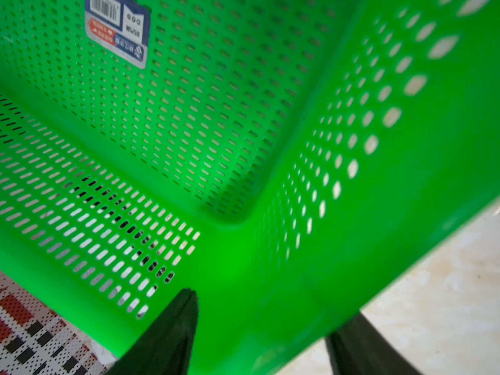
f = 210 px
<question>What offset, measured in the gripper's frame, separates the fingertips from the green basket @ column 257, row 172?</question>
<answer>Right: 0.2 cm, then up: 2.5 cm, then forward: 8.5 cm.</answer>
